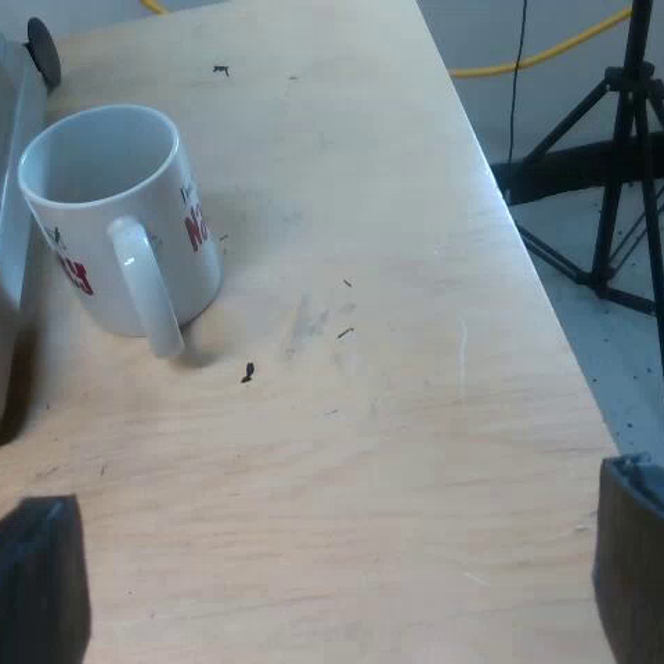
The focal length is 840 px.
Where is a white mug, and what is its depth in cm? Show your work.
Location: (105, 179)
Edges: (61, 263), (199, 198)
Apparent span = sqrt((199 - 61)**2 + (263 - 198)**2) = 153 px
Actual span ~ 7.7 cm
Depth = focal length * actual span / apparent span = 840 * 7.7 / 153 = 42.3 cm
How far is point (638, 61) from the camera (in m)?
1.126
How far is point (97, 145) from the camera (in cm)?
45.3
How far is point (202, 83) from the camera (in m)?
0.631
